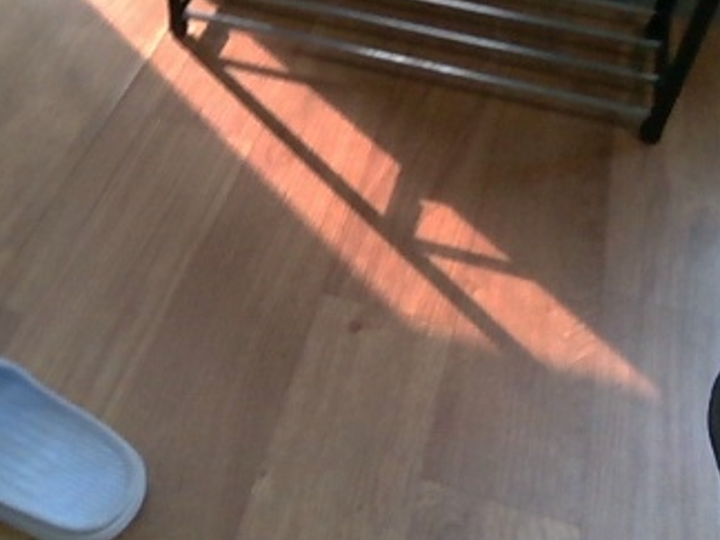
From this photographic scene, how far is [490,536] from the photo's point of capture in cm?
61.3

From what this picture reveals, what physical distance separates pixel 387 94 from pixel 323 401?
0.36m

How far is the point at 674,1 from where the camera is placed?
3.153ft

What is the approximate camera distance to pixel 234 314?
2.310 ft

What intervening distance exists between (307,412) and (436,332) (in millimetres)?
125

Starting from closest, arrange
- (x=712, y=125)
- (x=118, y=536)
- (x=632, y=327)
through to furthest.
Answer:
(x=118, y=536) → (x=632, y=327) → (x=712, y=125)

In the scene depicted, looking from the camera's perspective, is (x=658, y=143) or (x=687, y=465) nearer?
(x=687, y=465)

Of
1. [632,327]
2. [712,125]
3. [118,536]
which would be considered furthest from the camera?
[712,125]

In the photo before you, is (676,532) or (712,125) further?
(712,125)

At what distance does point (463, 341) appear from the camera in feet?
2.32

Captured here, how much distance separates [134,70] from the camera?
2.921ft

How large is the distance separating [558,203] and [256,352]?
1.032 feet

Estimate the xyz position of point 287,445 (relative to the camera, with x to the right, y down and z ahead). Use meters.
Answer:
(-0.052, 0.123, 0.638)

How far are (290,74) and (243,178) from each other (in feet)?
0.53

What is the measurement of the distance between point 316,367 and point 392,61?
38.0 centimetres

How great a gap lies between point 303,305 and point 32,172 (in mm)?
286

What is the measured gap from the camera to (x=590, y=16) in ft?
3.34

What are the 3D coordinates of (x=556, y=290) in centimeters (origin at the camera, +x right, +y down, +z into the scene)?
(15.9, 1.5, 74.9)

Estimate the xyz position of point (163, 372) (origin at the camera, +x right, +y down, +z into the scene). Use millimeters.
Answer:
(-148, 76, 664)

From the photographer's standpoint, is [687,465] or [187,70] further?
[187,70]

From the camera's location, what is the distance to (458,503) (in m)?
0.63

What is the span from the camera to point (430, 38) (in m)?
0.96

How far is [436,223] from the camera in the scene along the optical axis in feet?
2.58
